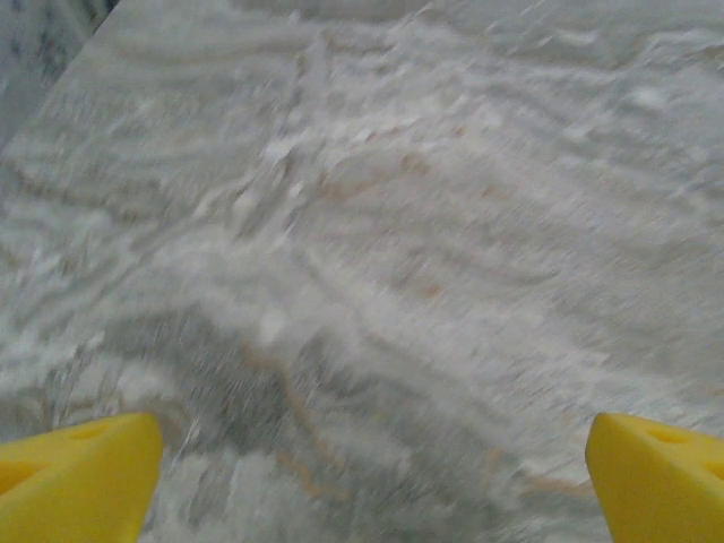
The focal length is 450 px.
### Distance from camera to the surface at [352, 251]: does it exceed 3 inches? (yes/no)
yes

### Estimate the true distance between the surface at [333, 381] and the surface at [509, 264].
~3.5 inches

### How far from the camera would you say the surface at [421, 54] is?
~11.0 inches

